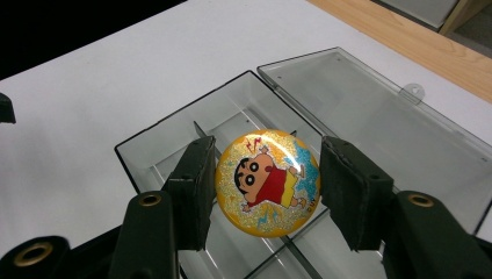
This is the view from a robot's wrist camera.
Prompt: Estimate the round glittery yellow cartoon badge at [267, 172]'s real width, not how big it looks in the image.
Response: 3.6 cm.

Prompt: what is distance of the round glittery yellow cartoon badge at [267, 172] to the camera
Response: 8.6 cm.

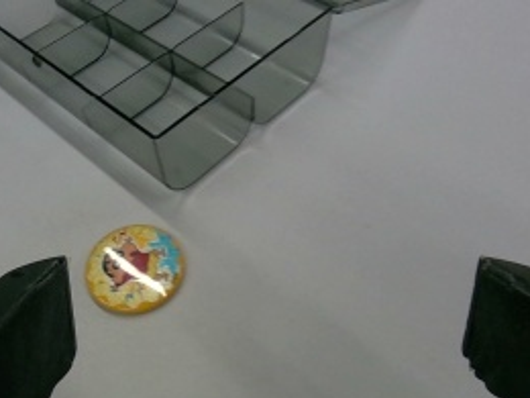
Prompt: what is distance of the round glittery yellow cartoon badge at [137, 264] to the camera
Response: 19.5 cm.

